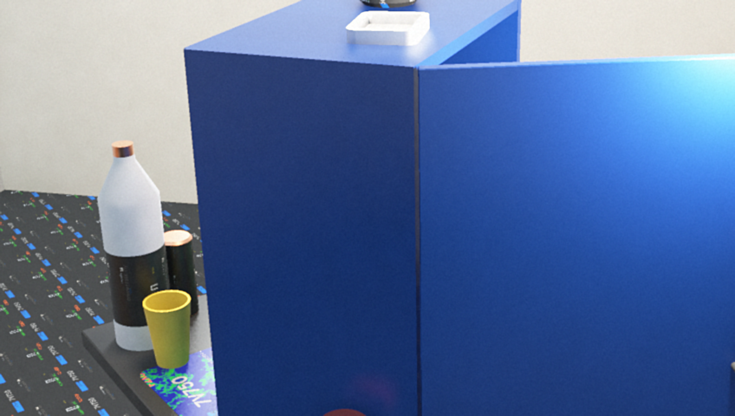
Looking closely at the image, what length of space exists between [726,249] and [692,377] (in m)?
0.148

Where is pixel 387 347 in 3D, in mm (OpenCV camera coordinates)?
(21, 145, 1084)

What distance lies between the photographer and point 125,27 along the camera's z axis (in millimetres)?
4122

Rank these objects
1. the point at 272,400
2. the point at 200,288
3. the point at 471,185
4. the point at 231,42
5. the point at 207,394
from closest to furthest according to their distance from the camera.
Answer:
the point at 471,185
the point at 231,42
the point at 272,400
the point at 207,394
the point at 200,288

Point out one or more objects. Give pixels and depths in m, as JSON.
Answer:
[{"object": "tray", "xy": [387, 22], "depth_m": 1.126}]

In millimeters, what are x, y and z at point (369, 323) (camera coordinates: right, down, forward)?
(2, 121, 1082)

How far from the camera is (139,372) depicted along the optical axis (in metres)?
1.494

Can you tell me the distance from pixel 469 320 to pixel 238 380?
294mm

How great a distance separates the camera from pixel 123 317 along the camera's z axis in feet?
5.041

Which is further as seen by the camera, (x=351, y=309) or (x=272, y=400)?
(x=272, y=400)

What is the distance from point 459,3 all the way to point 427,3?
3.9 centimetres

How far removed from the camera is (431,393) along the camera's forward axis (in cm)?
108.2

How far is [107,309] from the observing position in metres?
3.456

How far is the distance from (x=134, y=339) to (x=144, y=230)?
17.5 cm

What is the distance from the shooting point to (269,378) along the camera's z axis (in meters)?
1.163

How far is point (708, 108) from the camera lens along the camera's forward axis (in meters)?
0.979

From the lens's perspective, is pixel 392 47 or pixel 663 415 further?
pixel 663 415

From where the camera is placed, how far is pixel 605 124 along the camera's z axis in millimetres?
981
